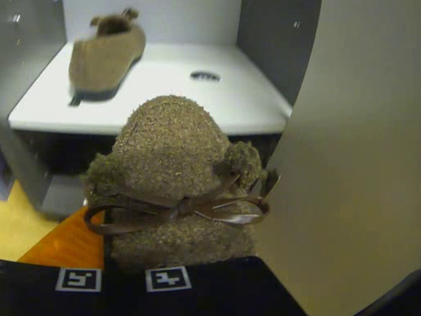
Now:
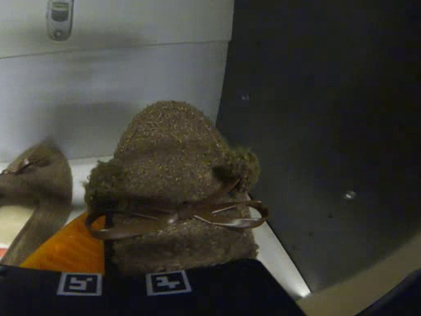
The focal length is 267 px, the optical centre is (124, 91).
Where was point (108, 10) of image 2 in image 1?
out of view
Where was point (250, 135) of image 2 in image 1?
[252, 24]
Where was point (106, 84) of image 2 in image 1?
out of view
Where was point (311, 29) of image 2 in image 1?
out of view
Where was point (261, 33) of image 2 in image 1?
out of view
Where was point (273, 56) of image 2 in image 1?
out of view
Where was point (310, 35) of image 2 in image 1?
out of view
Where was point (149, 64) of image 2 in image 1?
out of view
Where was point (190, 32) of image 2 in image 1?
out of view
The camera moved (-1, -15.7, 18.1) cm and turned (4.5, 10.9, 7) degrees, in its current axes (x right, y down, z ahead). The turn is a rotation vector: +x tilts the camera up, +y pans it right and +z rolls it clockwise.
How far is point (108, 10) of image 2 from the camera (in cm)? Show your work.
Same point in image 1: out of view, so can't triangulate
Estimated depth ≈ 23.2 cm
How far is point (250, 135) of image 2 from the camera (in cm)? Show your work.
Same point in image 1: (252, 24)
Lens distortion: too large to triangulate
Estimated depth ≈ 23.4 cm
